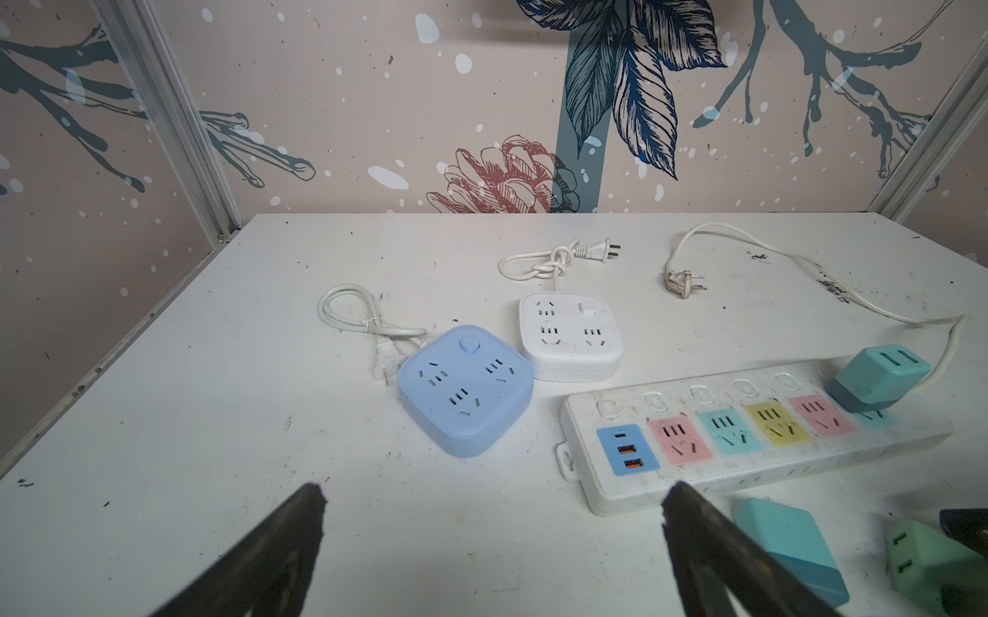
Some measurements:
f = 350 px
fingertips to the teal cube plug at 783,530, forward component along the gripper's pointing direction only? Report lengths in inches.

Approximately 2.7 inches

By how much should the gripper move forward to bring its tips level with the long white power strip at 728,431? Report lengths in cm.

Approximately 12.9 centimeters

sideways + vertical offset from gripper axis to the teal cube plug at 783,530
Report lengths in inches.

Right 7.2 inches; down 5.0 inches

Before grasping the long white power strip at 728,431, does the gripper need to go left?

No

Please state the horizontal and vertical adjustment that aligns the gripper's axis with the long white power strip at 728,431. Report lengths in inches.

Right 7.1 inches; down 4.4 inches

